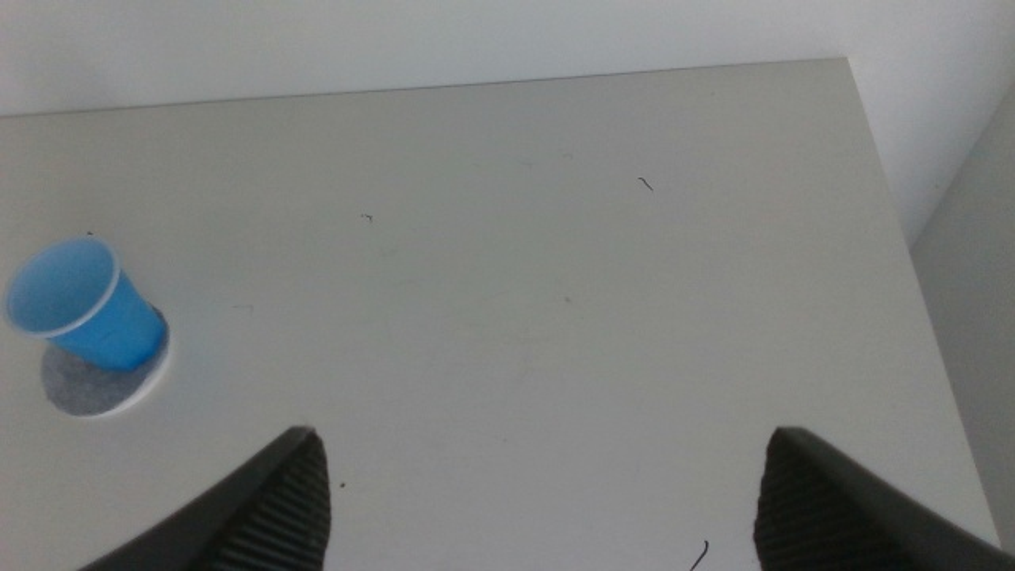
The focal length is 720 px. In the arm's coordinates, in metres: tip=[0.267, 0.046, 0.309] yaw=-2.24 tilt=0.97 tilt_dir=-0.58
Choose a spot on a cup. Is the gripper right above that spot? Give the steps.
Cup: at (84, 306)
Spot straight below the gripper: below the image
Gap right in the image ≈ -0.297 m
Gap up in the image ≈ 0.198 m
Image right, in the arm's axes = (cos(yaw), sin(yaw)) = (cos(-2.24), sin(-2.24)) = (-0.620, -0.784)
Image up, in the arm's axes = (-sin(yaw), cos(yaw)) = (0.784, -0.620)
Move = gap right × image right + gap up × image up = -0.297 × (-0.620, -0.784) + 0.198 × (0.784, -0.620) = (0.339, 0.110) m
New position = tip + move = (0.267, 0.046) + (0.339, 0.110) = (0.606, 0.156) m
Length of the move = √(0.339² + 0.110²) = 0.356 m
Lined up (within 0.02 m)? 0.356 ≥ 0.02, so no
